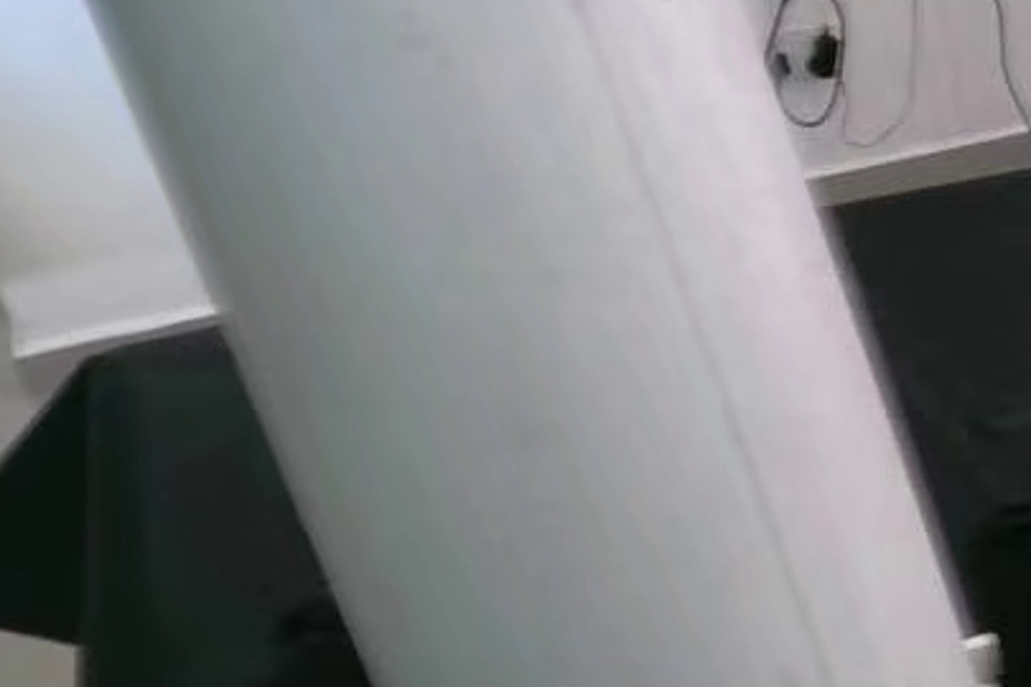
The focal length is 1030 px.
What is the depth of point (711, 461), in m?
0.055
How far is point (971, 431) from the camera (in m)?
0.349
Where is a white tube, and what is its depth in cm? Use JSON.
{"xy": [451, 87], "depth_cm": 5.4}
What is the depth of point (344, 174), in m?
0.055
